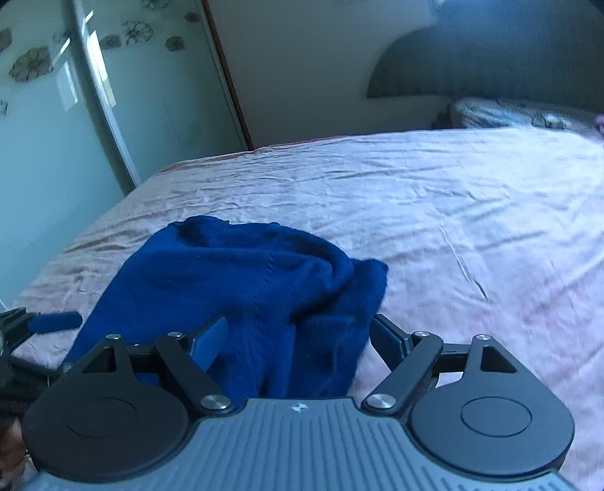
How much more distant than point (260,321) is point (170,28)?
744 millimeters
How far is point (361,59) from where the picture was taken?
1054 millimeters
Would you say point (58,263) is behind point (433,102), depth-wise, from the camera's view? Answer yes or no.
No
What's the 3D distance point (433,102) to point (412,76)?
151 millimeters
